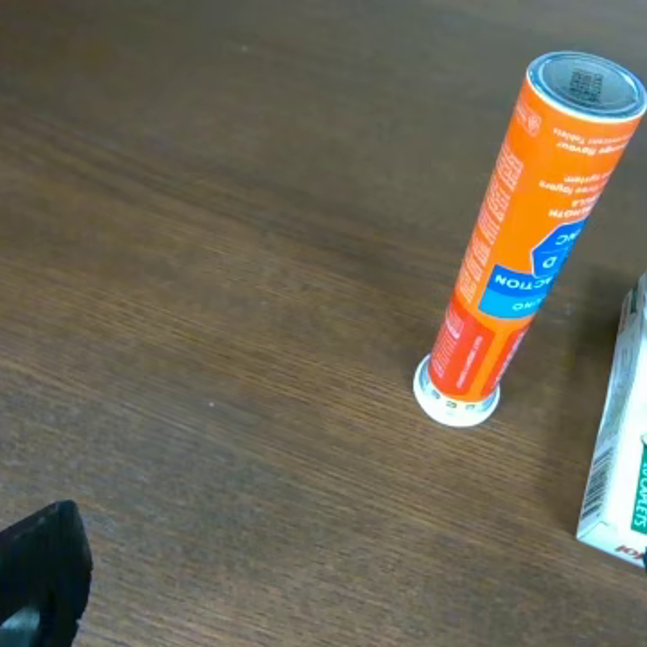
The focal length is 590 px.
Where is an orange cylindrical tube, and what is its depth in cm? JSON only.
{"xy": [583, 99], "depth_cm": 12.9}
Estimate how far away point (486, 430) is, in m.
0.231
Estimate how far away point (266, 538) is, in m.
0.199
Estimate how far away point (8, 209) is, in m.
0.274
